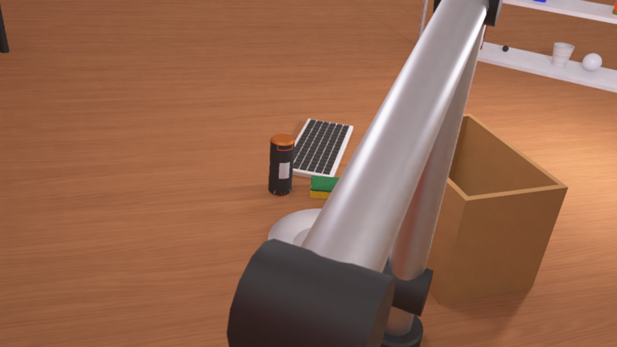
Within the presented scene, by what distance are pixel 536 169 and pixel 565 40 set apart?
184.3 cm

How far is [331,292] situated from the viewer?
12.02 inches

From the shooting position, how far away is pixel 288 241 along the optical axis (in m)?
1.110

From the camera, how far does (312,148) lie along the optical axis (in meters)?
1.440

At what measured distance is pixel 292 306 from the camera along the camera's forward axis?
304mm

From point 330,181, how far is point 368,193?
906 mm

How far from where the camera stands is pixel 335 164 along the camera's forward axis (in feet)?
4.530

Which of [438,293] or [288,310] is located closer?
[288,310]

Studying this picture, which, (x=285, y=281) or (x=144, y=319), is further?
(x=144, y=319)

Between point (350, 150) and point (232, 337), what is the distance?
118.2cm

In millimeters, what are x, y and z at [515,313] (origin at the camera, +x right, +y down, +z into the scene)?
(363, 246, 992)

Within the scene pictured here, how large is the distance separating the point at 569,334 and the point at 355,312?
80.7 cm

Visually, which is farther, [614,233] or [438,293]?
[614,233]

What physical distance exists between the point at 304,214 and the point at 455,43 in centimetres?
67.9

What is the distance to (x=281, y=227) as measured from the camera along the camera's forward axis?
44.86 inches

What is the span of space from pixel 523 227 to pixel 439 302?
19.4 cm

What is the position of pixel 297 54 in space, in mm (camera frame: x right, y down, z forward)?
(-40, -450, 2126)

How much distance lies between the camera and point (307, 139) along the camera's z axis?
1479mm

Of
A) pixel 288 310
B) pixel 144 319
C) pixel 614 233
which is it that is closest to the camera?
pixel 288 310

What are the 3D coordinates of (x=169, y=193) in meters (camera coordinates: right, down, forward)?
(-0.306, 0.045, 1.238)

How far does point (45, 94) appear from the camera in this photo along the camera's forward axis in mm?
1638

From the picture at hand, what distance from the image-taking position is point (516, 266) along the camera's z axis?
3.319 feet

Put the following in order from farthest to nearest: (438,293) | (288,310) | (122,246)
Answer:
1. (122,246)
2. (438,293)
3. (288,310)
